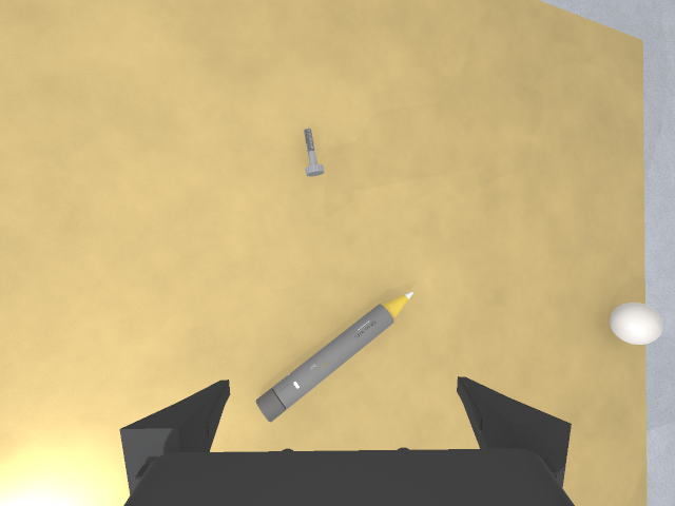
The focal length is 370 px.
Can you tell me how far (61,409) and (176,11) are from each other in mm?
287

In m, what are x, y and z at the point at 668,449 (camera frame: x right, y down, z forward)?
(1.123, 0.668, 1.273)

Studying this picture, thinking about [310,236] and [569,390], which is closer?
[310,236]

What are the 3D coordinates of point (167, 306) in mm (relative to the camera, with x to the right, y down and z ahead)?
(-118, 37, 259)

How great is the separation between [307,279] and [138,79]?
0.188 m

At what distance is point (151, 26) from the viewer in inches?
10.74

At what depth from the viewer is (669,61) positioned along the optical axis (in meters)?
1.458

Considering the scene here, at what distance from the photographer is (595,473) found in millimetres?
353

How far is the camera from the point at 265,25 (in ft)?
0.978

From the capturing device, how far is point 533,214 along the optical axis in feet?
1.179

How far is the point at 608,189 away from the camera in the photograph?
0.391m

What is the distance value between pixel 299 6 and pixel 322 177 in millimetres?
144

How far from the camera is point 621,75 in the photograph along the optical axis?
1.354ft

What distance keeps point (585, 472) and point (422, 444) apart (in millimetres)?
176

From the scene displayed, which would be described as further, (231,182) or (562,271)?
(562,271)

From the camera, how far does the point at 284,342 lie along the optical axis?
0.280m

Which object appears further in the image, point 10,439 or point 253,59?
point 253,59
